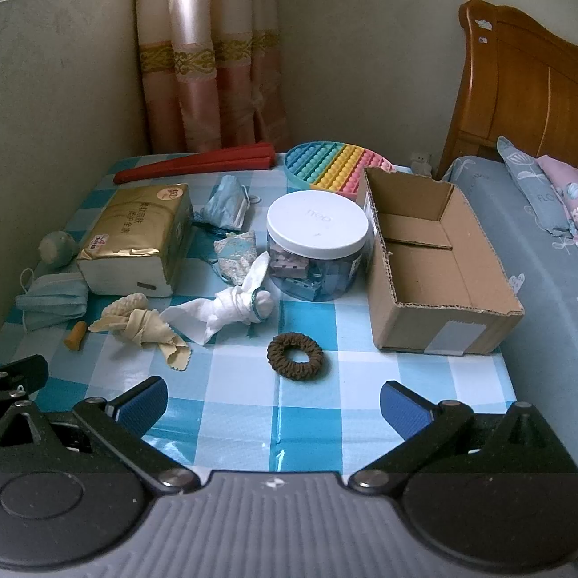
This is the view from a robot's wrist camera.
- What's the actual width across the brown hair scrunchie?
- About 4.6 cm
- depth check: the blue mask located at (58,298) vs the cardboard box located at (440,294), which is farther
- The cardboard box
